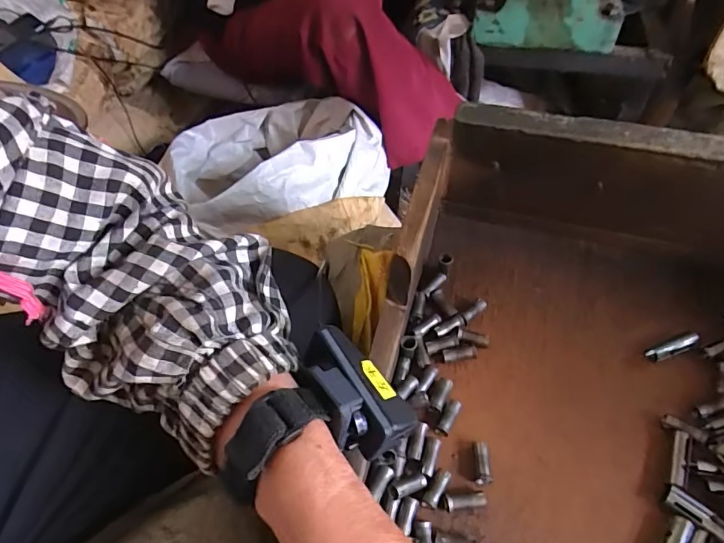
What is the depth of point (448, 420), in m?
0.327
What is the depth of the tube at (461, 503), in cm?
30.1
